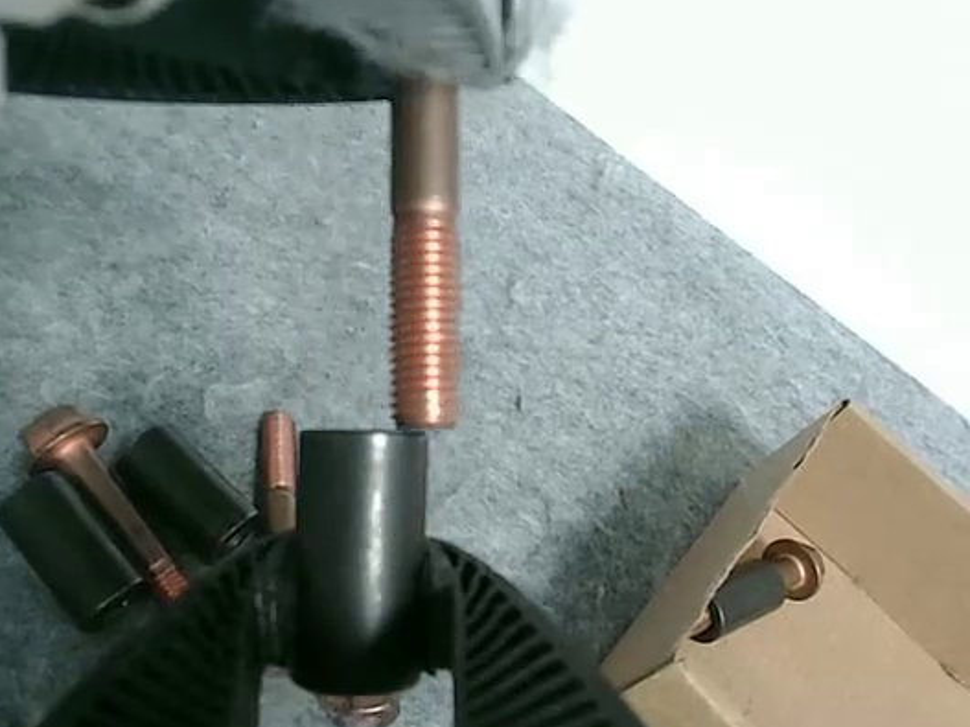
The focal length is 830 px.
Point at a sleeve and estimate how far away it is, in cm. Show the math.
Location: (361, 547)
Edges: (357, 429), (357, 694)
Apparent size = 694 − 429 = 265 px
True size ≈ 3.6 cm
Depth = focal length × true size ÷ apparent size = 830 × 3.6 ÷ 265 = 11.3 cm
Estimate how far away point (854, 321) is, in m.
0.42
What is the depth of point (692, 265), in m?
0.39
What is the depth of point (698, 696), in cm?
17.3
